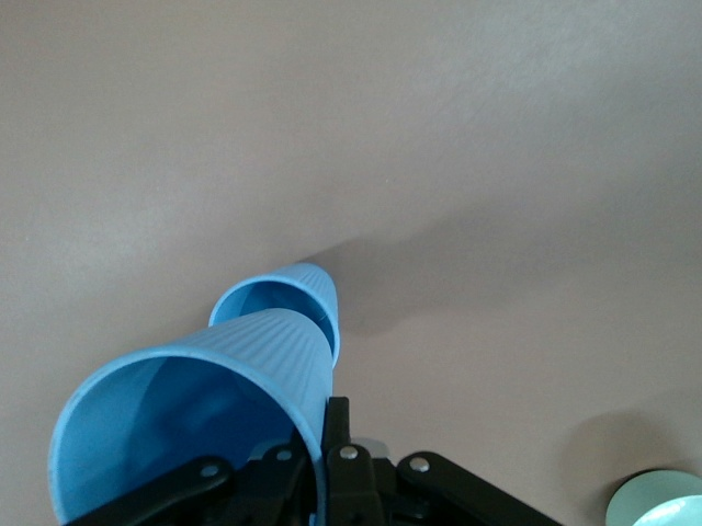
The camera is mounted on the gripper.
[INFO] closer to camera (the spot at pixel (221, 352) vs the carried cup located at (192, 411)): The spot at pixel (221, 352).
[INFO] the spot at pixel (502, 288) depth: 34.9 centimetres.
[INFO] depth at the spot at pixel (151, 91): 33.3 centimetres.
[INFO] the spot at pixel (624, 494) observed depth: 37.0 centimetres.
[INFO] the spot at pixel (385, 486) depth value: 10.9 centimetres.
